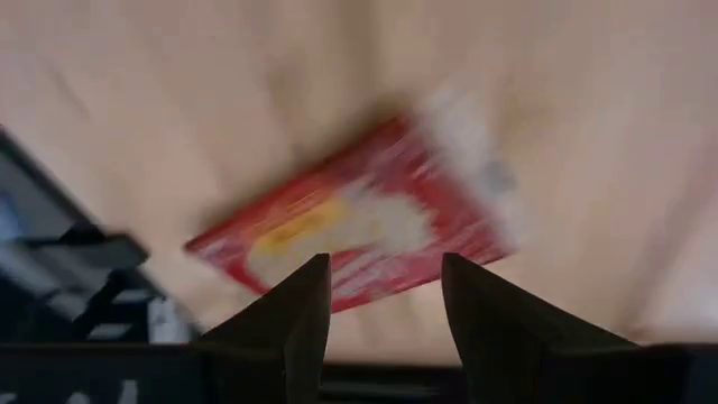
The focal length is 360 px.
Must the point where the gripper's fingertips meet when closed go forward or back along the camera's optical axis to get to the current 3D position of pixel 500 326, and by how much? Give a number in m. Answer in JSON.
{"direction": "back", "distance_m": 0.039}

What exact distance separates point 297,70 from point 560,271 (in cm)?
17.1

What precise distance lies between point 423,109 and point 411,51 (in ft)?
0.078

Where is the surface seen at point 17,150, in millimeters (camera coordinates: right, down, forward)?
(-179, -27, 190)

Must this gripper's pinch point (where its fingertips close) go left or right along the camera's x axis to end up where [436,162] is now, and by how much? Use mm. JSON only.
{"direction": "right", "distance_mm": 24}

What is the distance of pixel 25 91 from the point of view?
163 millimetres

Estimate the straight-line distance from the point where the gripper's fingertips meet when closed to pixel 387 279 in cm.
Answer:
10.2

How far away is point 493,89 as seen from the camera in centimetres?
13.5

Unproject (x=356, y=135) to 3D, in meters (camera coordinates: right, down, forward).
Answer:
(-0.001, -0.029, 0.157)

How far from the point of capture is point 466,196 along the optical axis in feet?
0.553

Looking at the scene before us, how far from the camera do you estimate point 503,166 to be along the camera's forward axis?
6.22 inches

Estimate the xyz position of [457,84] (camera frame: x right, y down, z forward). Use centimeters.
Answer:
(3.7, -4.4, 13.6)

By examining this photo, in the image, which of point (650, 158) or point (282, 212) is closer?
point (650, 158)

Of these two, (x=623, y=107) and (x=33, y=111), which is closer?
(x=623, y=107)

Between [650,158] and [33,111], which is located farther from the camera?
[33,111]

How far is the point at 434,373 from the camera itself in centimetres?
30.9

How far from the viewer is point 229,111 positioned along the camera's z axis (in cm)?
15.7

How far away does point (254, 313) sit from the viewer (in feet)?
0.229

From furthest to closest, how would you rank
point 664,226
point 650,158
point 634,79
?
point 664,226
point 650,158
point 634,79

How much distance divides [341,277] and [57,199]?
173 millimetres

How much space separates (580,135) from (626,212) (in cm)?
5.3

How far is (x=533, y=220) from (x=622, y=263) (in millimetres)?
59

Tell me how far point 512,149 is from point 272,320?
0.125 m

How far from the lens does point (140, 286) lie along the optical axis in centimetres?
26.9

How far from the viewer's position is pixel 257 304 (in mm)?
74

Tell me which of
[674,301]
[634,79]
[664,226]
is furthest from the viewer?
[674,301]

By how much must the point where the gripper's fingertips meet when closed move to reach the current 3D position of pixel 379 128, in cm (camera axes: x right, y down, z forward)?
(-0.1, -4.9, 4.3)
